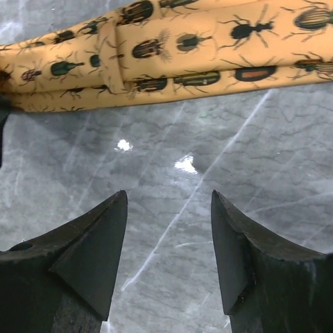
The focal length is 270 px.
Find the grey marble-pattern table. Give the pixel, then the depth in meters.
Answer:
(283,173), 0.163 meters

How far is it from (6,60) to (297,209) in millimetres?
252

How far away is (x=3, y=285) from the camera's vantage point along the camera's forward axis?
0.051 m

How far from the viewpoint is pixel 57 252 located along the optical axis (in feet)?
0.236

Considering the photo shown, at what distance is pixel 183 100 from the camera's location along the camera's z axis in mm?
182

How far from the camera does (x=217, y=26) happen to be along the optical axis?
15.1cm

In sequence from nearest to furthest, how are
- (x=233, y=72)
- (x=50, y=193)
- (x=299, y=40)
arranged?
(x=299, y=40)
(x=233, y=72)
(x=50, y=193)

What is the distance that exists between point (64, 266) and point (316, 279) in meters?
0.058

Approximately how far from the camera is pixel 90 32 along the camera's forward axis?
19.2 cm

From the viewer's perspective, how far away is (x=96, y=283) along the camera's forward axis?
97 millimetres

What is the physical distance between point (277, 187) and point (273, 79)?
65 millimetres

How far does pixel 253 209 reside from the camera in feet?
0.577

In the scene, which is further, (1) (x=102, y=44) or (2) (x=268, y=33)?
(1) (x=102, y=44)

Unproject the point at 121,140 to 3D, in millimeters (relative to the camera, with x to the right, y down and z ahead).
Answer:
(-34, -20, 211)

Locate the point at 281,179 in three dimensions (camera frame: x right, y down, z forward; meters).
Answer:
(0.071, 0.008, 0.164)

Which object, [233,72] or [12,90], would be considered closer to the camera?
[233,72]

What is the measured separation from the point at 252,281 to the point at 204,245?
137 mm

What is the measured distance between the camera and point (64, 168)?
24.5 centimetres
